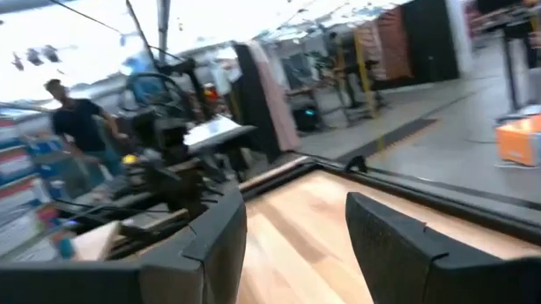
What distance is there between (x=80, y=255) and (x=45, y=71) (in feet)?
14.63

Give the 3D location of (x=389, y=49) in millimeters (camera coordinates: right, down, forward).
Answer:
(2260, -1950, 5445)

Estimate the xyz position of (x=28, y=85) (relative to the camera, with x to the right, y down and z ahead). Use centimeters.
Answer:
(-314.1, -87.0, 369.5)

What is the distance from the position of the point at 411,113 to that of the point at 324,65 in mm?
1652

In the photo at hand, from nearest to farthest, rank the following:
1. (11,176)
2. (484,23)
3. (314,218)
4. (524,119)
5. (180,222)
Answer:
(11,176), (314,218), (180,222), (524,119), (484,23)

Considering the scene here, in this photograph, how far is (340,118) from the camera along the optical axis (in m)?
5.48

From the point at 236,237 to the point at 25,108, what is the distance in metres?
4.80

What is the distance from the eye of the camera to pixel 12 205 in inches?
13.70

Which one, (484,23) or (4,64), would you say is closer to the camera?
(484,23)

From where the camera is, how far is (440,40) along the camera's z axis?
514.0 centimetres

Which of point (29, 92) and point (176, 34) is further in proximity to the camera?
point (176, 34)

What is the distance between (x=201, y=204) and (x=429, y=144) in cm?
306.1

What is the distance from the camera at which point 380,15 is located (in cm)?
528.8

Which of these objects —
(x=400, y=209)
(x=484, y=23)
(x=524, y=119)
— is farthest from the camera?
(x=484, y=23)

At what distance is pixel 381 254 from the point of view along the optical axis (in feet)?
0.26

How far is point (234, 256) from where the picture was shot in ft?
0.28

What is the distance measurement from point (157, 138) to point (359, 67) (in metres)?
4.87

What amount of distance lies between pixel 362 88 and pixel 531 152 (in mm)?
3163

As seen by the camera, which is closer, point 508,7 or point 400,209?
point 400,209

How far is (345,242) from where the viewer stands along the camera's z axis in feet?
1.50

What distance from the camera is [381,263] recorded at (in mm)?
78

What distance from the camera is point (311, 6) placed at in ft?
16.17

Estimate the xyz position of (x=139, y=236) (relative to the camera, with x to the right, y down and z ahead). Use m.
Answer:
(-0.326, 0.211, 0.711)
